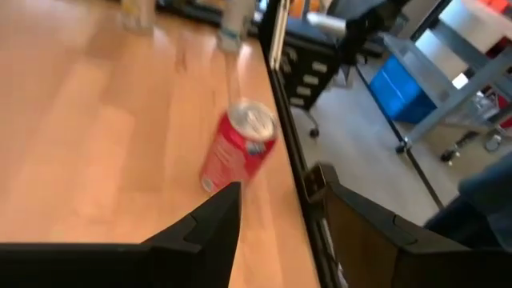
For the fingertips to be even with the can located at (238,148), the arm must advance 0.138 m.
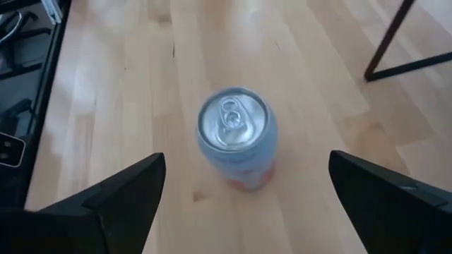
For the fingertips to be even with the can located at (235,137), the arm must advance 0.057 m.
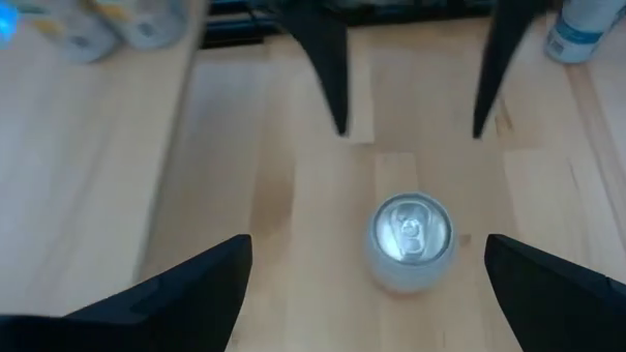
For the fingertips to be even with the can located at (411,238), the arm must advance 0.106 m.
